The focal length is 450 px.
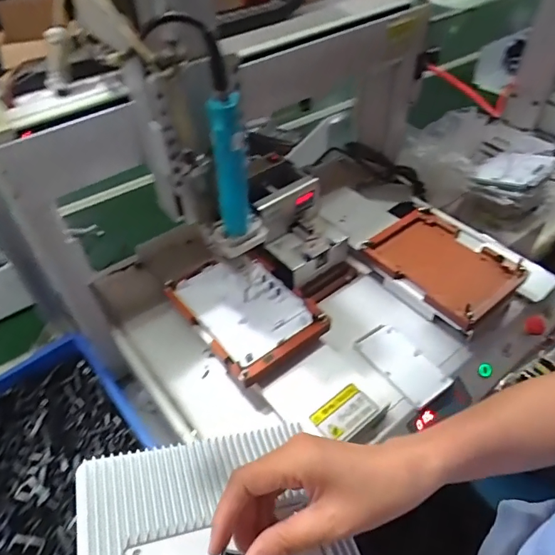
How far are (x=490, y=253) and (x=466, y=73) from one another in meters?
1.199

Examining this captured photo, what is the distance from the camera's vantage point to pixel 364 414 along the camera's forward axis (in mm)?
568

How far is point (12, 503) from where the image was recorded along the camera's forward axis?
0.609 meters

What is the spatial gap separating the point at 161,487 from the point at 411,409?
0.378 m

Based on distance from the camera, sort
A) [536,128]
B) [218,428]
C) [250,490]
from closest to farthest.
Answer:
[250,490] → [218,428] → [536,128]

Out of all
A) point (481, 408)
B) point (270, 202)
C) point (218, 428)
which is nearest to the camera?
point (481, 408)

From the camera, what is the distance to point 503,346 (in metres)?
0.682

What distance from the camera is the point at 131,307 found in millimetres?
797

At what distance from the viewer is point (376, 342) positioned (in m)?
0.675

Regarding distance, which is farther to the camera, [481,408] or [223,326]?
[223,326]

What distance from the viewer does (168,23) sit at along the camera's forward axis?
39.1 centimetres

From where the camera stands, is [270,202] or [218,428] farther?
[270,202]

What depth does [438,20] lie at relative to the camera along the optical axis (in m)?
1.735

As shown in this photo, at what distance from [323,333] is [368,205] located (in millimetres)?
339

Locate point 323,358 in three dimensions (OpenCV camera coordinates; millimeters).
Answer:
(65, 115, 632)

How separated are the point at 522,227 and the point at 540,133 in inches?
10.90

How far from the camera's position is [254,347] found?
23.78 inches

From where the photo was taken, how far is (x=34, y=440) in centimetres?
66.7

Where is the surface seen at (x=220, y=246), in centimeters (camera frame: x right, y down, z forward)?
(-7.1, -3.8, 55.2)

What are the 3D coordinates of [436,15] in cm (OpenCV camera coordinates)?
(60.2, -99.1, 168.7)

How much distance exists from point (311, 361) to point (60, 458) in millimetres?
401

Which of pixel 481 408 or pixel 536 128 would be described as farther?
pixel 536 128

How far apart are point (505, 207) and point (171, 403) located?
2.754 ft
